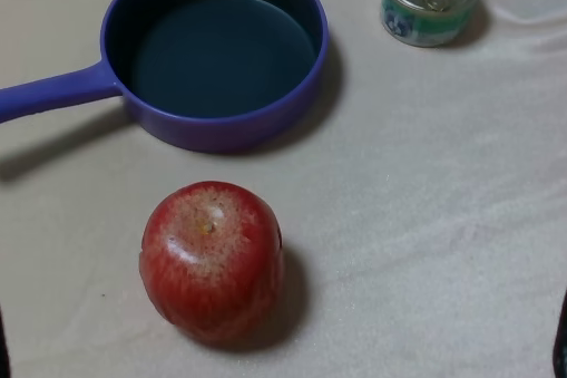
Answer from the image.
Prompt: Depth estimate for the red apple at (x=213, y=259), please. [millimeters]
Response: 318 millimeters, roughly.

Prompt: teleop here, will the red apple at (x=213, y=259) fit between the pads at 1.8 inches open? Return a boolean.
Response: False

